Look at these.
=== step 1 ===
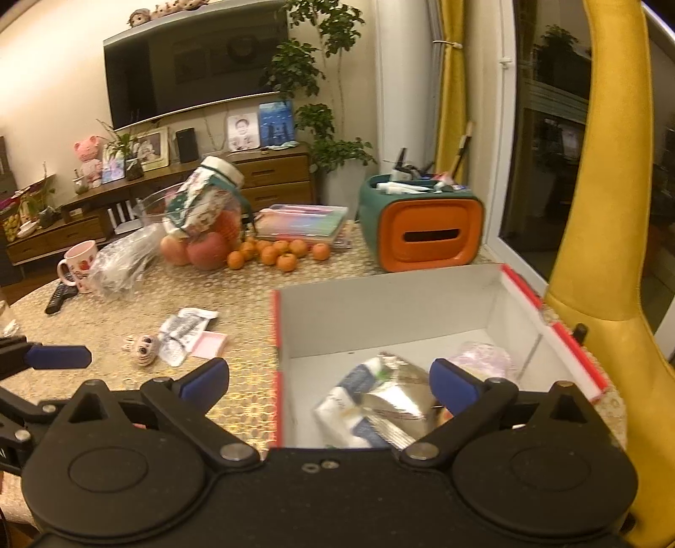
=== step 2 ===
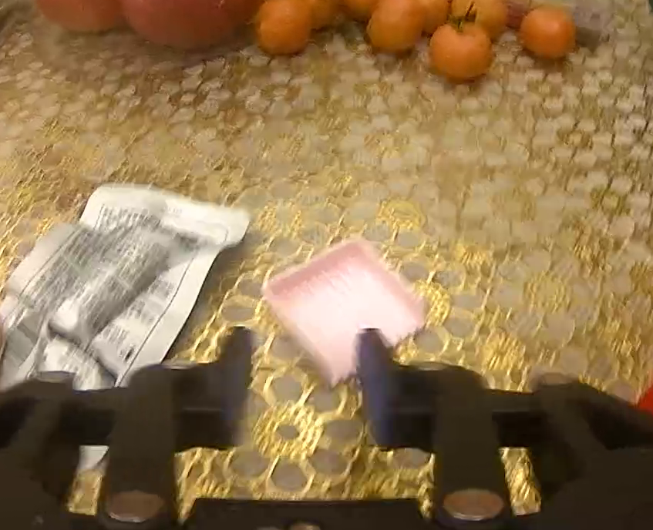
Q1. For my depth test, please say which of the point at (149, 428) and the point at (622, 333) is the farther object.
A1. point at (622, 333)

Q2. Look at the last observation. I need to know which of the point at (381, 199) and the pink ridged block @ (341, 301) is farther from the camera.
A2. point at (381, 199)

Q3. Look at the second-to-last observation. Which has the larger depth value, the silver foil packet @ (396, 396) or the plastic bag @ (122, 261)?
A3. plastic bag

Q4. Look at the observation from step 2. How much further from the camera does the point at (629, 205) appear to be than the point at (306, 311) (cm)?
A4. 4.0

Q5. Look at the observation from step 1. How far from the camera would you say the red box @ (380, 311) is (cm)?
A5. 36.3

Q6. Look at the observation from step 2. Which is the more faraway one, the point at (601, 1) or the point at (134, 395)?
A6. point at (601, 1)

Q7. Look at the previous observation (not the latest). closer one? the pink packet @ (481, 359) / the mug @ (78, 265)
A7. pink packet

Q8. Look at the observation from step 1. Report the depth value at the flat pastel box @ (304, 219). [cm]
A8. 62.8

